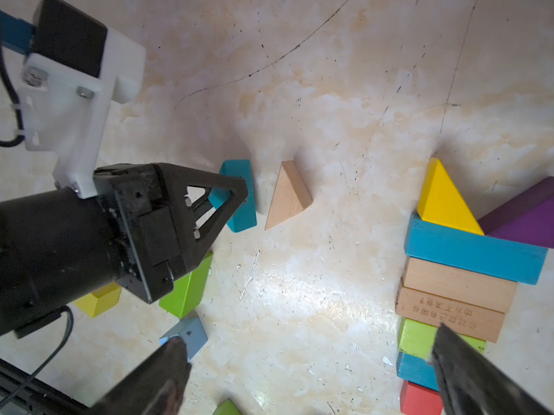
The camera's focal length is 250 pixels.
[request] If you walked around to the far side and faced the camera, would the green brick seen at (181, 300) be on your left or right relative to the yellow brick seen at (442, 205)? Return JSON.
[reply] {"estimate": "right"}
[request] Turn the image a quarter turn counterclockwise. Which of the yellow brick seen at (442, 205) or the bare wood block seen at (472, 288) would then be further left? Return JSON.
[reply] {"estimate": "the yellow brick"}
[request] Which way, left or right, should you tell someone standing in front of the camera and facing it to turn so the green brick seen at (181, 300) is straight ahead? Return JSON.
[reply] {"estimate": "right"}
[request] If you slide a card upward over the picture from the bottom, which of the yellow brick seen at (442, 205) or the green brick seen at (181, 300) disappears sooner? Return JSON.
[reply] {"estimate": "the green brick"}
